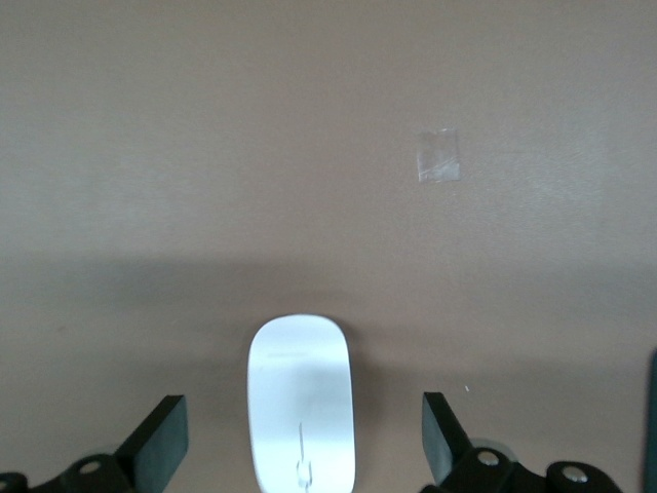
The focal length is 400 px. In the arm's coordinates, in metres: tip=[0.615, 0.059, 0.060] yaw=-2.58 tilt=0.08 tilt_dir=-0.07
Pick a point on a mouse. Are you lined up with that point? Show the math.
Mouse: pixel (302, 395)
Going straight down, the gripper lands at: (319, 359)
Gap right in the picture ≈ -0.009 m
Gap up in the picture ≈ -0.020 m
Picture right, in the arm's axes = (cos(yaw), sin(yaw)) = (cos(-2.58), sin(-2.58)) = (-0.846, -0.533)
Picture up, in the arm's axes = (-sin(yaw), cos(yaw)) = (0.533, -0.846)
Move = gap right × picture right + gap up × picture up = -0.009 × (-0.846, -0.533) + (-0.020) × (0.533, -0.846) = (-0.003, 0.022) m
Goal = tip + move = (0.615, 0.059) + (-0.003, 0.022) = (0.612, 0.081) m
Distance to move = √((-0.003)² + 0.022²) = 0.022 m
Lined up (within 0.02 m)? 0.022 ≥ 0.02, so no
